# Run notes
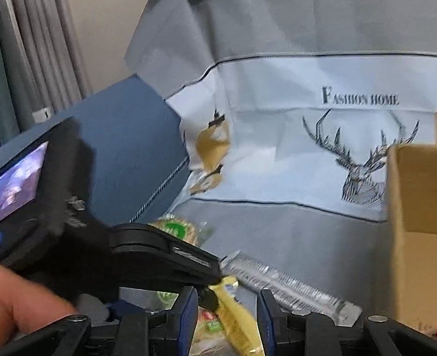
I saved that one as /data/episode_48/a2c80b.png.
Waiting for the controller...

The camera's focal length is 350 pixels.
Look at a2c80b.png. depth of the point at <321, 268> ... 0.342 m
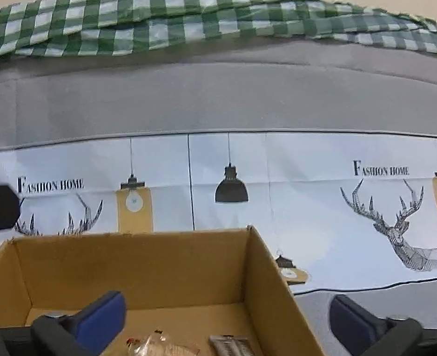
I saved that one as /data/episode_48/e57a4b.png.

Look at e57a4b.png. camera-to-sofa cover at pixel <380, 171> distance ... 0.610 m
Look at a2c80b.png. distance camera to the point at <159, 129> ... 0.488 m
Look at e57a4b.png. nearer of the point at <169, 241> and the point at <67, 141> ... the point at <169, 241>
